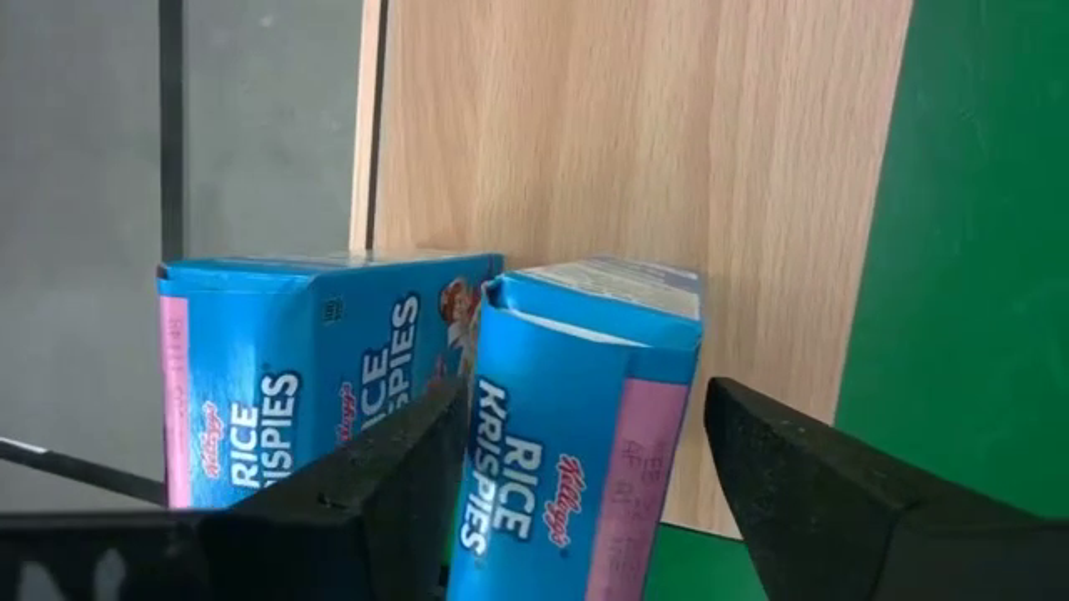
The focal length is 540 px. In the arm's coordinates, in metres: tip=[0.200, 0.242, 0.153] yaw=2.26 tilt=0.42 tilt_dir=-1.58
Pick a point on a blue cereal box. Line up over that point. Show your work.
Blue cereal box: at (592, 323)
Where the gripper would land: (589, 400)
Offset right in the image ≈ 0.005 m
Offset up in the image ≈ 0.018 m
Image right, in the arm's axes = (cos(yaw), sin(yaw)) = (cos(2.26), sin(2.26)) = (-0.636, 0.772)
Image up, in the arm's axes = (-sin(yaw), cos(yaw)) = (-0.772, -0.636)
Move = offset right × image right + offset up × image up = 0.005 × (-0.636, 0.772) + 0.018 × (-0.772, -0.636) = (-0.017, -0.008) m
Target = tip + move = (0.200, 0.242) + (-0.017, -0.008) = (0.183, 0.234) m
Length of the move = √((-0.017)² + (-0.008)²) = 0.019 m
Lined up already (within 0.02 m)? 0.019 < 0.02, so yes
